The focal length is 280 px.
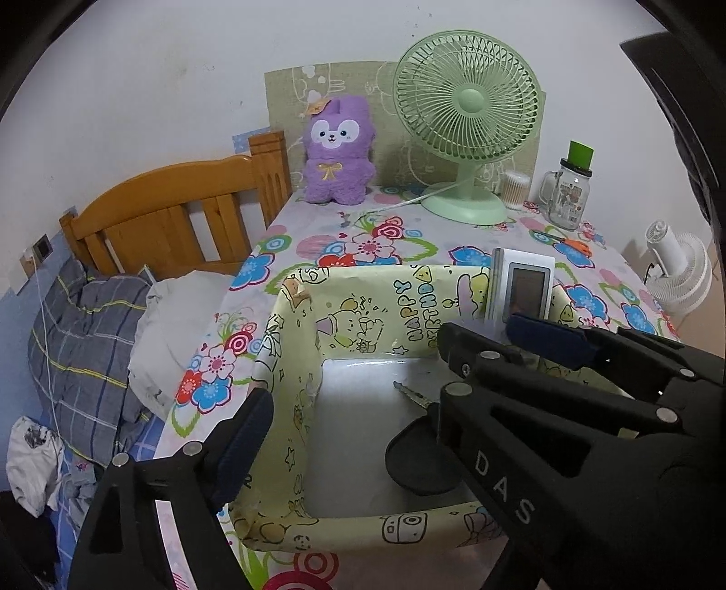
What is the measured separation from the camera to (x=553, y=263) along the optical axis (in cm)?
15.6

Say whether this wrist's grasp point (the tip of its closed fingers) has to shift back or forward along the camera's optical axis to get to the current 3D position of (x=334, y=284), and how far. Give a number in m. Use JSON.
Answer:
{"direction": "forward", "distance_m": 0.051}

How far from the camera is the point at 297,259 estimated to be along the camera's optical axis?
0.365 meters

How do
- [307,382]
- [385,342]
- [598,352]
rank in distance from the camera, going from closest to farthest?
1. [598,352]
2. [307,382]
3. [385,342]

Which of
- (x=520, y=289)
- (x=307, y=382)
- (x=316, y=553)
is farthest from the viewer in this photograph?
(x=307, y=382)

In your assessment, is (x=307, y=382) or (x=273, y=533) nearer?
(x=273, y=533)

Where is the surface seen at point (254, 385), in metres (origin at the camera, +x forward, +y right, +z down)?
(0.119, -0.051, 0.031)

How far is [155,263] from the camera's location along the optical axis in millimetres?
671

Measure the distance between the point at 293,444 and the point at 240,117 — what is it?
2.077 feet

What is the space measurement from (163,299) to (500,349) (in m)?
0.547

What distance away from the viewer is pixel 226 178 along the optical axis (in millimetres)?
512

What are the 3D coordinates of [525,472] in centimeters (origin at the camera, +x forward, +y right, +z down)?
(3.8, 2.8, 2.7)

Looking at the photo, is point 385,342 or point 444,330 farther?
point 385,342

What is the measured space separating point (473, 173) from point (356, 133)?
222 mm

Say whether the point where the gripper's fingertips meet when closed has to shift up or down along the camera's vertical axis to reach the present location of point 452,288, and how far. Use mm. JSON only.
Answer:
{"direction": "up", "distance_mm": 54}

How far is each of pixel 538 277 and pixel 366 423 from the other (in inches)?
6.30

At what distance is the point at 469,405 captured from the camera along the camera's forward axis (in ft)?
0.199

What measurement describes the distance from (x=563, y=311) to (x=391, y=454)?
151mm

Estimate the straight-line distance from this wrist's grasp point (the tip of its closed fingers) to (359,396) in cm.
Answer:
8.7

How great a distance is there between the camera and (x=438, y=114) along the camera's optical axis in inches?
11.70

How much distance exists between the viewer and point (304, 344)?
185 mm

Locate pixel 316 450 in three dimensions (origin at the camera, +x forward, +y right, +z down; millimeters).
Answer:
(183, -36, 96)

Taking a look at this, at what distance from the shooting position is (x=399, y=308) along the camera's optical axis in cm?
19.3

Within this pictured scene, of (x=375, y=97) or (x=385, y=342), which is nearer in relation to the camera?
(x=385, y=342)

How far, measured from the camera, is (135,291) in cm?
60.0

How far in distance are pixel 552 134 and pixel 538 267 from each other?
563 millimetres

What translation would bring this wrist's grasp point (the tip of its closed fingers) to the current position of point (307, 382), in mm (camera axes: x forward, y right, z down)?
(56, -40, 10)
